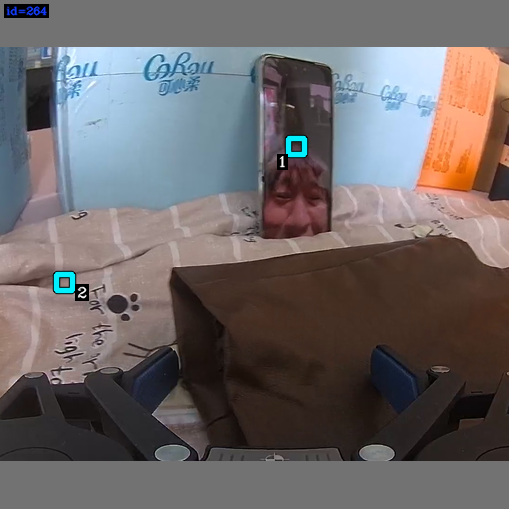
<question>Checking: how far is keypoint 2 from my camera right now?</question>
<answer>18.8 centimetres.</answer>
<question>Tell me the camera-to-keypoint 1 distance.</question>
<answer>27.6 centimetres.</answer>
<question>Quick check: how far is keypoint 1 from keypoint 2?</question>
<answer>20.2 centimetres.</answer>
